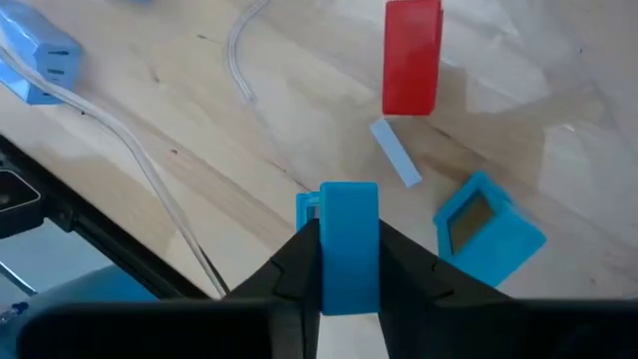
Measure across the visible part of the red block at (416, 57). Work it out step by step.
Physical span ≈ 1.8 cm
Opposite edges: (384, 56), (440, 58)
Span in the image = sqrt((440 - 384)^2 + (58 - 56)^2) = 56 px
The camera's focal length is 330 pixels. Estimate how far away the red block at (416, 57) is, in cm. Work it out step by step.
Distance from the camera = focal length * physical span / span in the image = 330 * 1.8 / 56 = 10.6 cm
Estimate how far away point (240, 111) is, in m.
0.20
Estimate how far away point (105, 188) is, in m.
0.25
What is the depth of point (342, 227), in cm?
8.7
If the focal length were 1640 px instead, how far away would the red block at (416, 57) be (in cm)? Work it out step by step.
Distance from the camera = focal length * physical span / span in the image = 1640 * 1.8 / 56 = 52.7 cm
